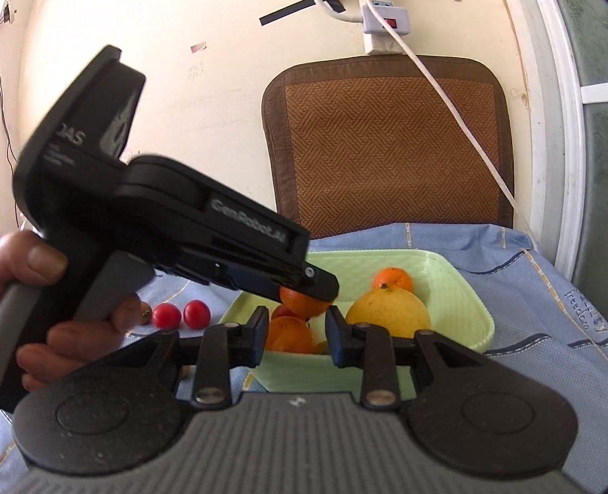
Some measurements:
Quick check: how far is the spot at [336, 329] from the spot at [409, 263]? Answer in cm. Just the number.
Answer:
19.4
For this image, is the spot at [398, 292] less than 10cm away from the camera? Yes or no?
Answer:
no
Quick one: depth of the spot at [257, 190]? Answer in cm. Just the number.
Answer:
46.5
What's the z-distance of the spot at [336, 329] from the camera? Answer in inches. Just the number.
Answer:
4.4
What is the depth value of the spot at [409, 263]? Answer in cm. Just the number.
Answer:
28.0
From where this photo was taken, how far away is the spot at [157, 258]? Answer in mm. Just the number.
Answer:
127
